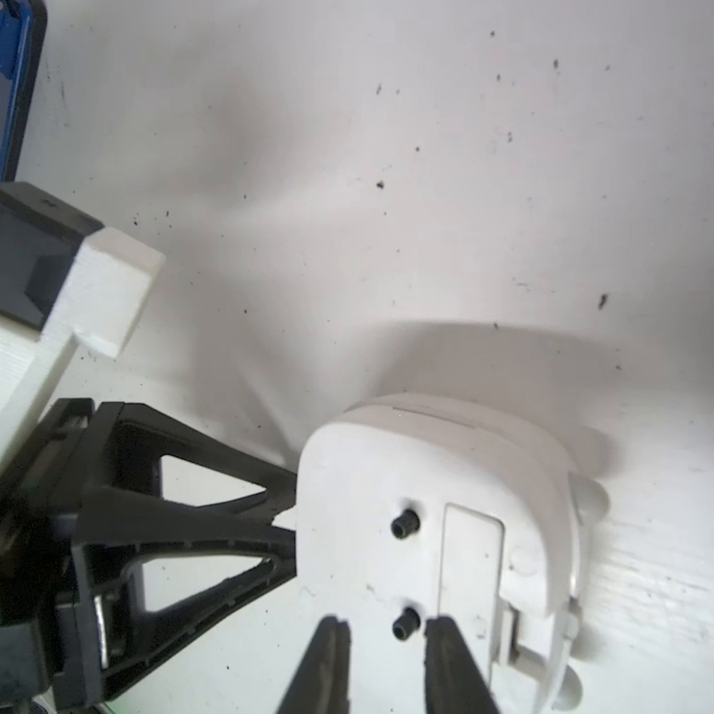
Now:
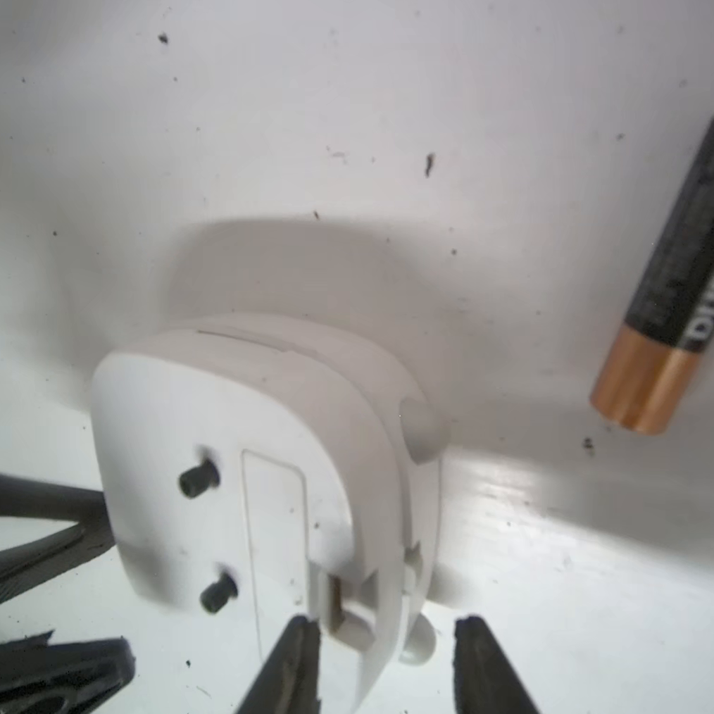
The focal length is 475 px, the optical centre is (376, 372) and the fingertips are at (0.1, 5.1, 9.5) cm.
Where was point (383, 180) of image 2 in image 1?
[560, 307]
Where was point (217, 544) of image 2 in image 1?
[406, 582]
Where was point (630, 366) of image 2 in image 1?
out of view
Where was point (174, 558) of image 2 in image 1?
[359, 592]
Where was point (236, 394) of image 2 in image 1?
[447, 459]
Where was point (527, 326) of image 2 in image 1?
[679, 431]
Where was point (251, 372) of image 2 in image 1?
[458, 442]
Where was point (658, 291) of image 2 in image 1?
out of view
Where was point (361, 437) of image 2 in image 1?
[548, 503]
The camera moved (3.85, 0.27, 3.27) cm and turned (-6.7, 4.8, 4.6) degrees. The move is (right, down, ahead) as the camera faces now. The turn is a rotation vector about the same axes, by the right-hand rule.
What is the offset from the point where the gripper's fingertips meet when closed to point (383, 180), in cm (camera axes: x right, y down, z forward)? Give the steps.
In image 1: (560, 307)
Lens distortion: small
With the camera's turn undone = (560, 307) rotated by (6.7, -4.8, -4.6) degrees = (512, 239)
Shift in x = 512 - 383 = 129 px
Pixels from centre = 512 - 376 = 136 px
Depth = (focal length · move right - pixels from centre · move ahead) / shift = (475 · 3.85 - 136 · 3.27) / 129 = (1828.75 - 444.72) / 129 = 1384.03 / 129 = 10.7 cm
Right of the camera ≈ 0.2 cm
Down from the camera ≈ -4.0 cm
From the fingertips = (right, down, depth) - fingertips = (0.2, -4.0, 10.7) - (0.1, 5.1, 9.5) = (0.1, -9.1, 1.2) cm
Between the fingers? no
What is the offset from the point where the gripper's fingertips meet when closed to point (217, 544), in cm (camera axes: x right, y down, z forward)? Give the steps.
In image 1: (406, 582)
Lens distortion: small
With the camera's turn undone = (406, 582) rotated by (6.7, -4.8, -4.6) degrees = (380, 517)
Shift in x = 380 - 217 = 163 px
Pixels from centre = 380 - 376 = 4 px
Depth = (focal length · move right - pixels from centre · move ahead) / shift = (475 · 3.85 - 4 · 3.27) / 163 = (1828.75 - 13.08) / 163 = 1815.67 / 163 = 11.1 cm
Right of the camera ≈ -3.8 cm
Down from the camera ≈ 3.8 cm
From the fingertips = (right, down, depth) - fingertips = (-3.8, 3.8, 11.1) - (0.1, 5.1, 9.5) = (-3.9, -1.3, 1.6) cm
Between the fingers? no
